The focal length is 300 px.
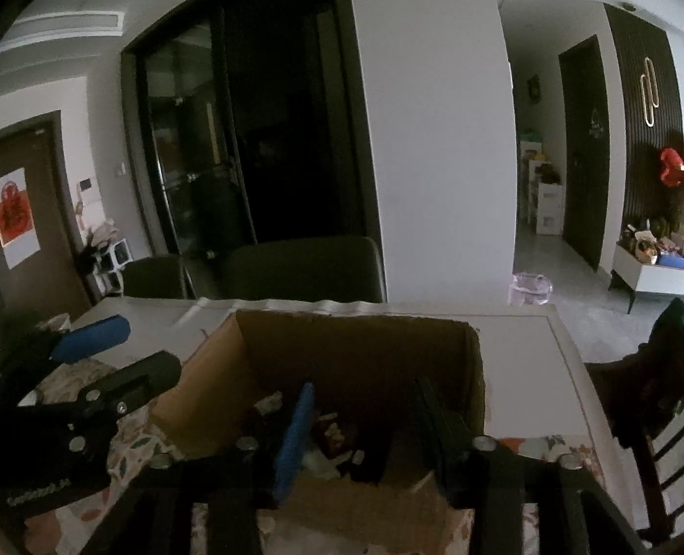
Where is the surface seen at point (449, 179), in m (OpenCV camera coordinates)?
(0.424, -0.401, 1.115)

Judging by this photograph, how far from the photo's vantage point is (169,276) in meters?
0.783

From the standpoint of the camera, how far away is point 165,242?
1822 millimetres

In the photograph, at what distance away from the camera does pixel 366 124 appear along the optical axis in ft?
3.627

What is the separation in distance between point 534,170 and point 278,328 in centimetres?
362.9

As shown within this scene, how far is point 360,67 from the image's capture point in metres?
0.998

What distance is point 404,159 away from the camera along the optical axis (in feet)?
3.712

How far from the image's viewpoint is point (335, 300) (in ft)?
2.057

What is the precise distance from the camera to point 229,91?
4.276 ft

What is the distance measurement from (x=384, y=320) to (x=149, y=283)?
876 millimetres

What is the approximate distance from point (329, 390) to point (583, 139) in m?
3.093

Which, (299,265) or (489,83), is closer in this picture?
(299,265)

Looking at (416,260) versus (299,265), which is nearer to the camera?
(299,265)

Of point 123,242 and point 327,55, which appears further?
point 123,242

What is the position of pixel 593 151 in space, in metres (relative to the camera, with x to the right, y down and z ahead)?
(2.124, -1.179, 1.753)

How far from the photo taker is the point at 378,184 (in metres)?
1.205

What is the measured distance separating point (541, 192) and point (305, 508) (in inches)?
134.35

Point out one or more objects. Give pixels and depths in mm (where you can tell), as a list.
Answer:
- white pillar (438, 140): 1056 mm
- white cabinet (678, 281)
- red poster (16, 213)
- table (522, 359): 357 mm
- wooden chair (678, 428)
